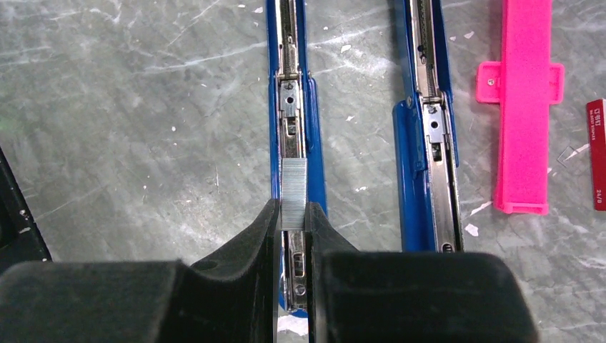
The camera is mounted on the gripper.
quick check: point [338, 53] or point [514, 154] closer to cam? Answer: point [514, 154]
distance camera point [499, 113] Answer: 199mm
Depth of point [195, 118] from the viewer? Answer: 213mm
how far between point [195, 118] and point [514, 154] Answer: 205mm
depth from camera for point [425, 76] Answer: 181mm
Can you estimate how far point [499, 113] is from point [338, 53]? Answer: 113mm
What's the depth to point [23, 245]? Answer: 212mm
